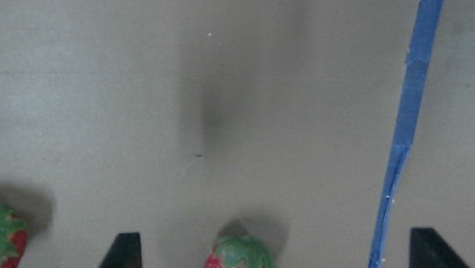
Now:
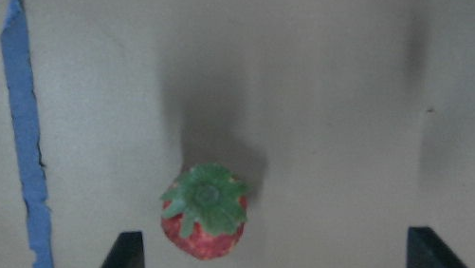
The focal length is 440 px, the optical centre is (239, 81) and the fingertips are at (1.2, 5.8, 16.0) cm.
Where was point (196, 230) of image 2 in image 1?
out of view
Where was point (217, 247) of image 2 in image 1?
out of view
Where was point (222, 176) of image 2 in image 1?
out of view
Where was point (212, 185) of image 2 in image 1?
out of view
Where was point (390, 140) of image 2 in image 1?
[164, 181]
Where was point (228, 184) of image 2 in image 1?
[3, 222]
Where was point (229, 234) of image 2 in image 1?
out of view
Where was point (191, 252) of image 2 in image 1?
out of view
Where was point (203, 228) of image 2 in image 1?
out of view
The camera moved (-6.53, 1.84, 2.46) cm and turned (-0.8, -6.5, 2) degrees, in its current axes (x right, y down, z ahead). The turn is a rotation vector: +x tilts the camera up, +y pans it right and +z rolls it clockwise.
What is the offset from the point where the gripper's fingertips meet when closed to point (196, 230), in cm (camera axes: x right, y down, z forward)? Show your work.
Same point in image 1: out of view, so can't triangulate
Estimated depth ≈ 14.3 cm
Right of the camera = (x - centre x) * depth / focal length = (196 - 239) * 14.3 / 440 = -1.4 cm
Down from the camera = (y - centre y) * depth / focal length = (230 - 81) * 14.3 / 440 = 4.8 cm
From the fingertips = (right, down, depth) - fingertips = (-1.4, 4.8, 14.3) - (1.2, 5.8, 16.0) = (-2.6, -1.0, -1.7) cm
Would closing now pinch that exact spot? maybe
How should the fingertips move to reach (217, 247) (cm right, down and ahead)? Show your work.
Same point in image 1: out of view, so can't triangulate
Estimated depth ≈ 14.5 cm
Right of the camera = (x - centre x) * depth / focal length = (217 - 239) * 14.5 / 440 = -0.7 cm
Down from the camera = (y - centre y) * depth / focal length = (247 - 81) * 14.5 / 440 = 5.5 cm
From the fingertips = (right, down, depth) - fingertips = (-0.7, 5.5, 14.5) - (1.2, 5.8, 16.0) = (-1.9, -0.3, -1.5) cm
Would closing now pinch that exact spot? yes
